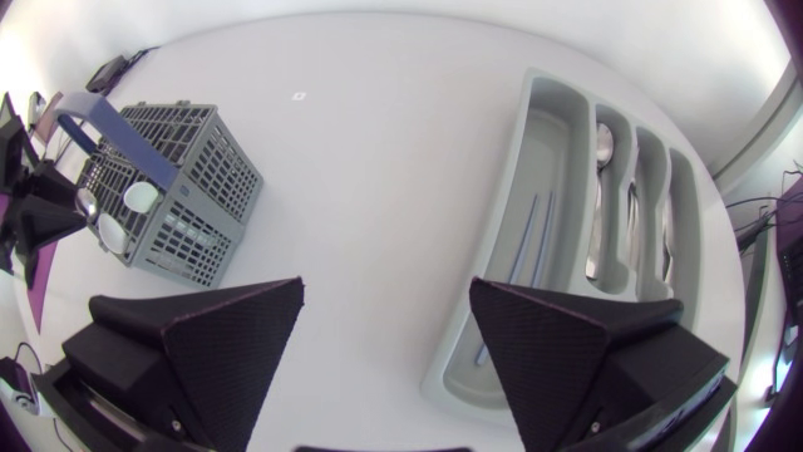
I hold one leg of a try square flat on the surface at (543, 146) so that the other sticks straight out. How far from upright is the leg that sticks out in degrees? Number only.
1

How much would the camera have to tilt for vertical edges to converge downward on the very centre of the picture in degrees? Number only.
22

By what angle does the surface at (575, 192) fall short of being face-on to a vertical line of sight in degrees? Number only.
86

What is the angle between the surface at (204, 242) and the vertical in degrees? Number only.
0

